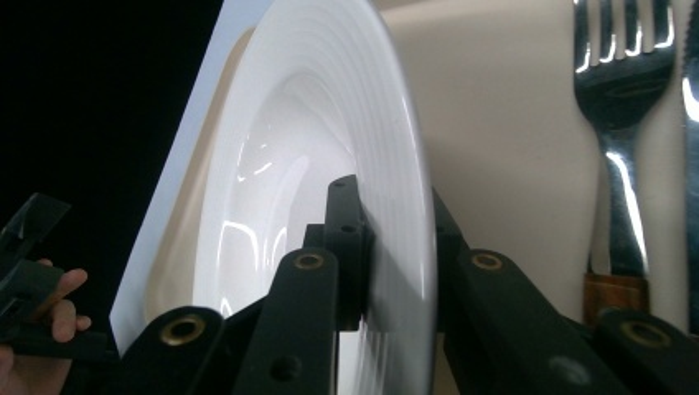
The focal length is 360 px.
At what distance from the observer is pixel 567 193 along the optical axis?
0.353ft

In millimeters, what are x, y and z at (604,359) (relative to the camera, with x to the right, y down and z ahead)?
(41, 26, 57)

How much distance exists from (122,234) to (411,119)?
520 mm

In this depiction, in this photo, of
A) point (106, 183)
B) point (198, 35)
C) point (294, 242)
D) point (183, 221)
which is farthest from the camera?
point (198, 35)

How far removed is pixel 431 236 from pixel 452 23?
0.126 m

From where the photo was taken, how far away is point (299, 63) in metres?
0.138

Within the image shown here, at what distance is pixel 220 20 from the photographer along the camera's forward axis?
16.79 inches

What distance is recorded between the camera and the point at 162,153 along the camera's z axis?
49.1 cm

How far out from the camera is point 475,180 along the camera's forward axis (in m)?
0.131

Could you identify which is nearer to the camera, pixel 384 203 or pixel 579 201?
pixel 384 203

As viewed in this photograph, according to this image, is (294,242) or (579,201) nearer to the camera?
(579,201)

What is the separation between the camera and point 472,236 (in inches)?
4.98

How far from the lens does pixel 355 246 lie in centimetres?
7.7

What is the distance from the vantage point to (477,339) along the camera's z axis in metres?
0.062

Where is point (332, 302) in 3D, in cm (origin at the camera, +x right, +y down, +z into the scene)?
(-0.3, 1.8, 6.1)

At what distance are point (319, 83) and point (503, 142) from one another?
69 mm

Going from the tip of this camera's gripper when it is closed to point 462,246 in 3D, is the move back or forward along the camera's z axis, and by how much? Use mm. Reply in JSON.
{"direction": "back", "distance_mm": 32}

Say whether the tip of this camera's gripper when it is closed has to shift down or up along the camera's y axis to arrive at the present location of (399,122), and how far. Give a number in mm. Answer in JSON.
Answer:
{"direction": "up", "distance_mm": 21}

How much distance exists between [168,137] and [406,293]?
508 millimetres

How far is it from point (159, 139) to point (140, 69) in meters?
0.091

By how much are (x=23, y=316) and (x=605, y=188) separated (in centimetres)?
31.2

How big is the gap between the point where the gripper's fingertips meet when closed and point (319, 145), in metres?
0.065

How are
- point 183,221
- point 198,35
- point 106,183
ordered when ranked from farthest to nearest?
point 198,35
point 106,183
point 183,221

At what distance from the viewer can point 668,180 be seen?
0.091 m

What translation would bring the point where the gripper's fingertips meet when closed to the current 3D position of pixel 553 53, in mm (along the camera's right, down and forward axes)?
(60, -55, 8)

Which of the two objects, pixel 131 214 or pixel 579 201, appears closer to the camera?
pixel 579 201

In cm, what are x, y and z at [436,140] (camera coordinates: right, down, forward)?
(3.6, -2.3, 14.8)
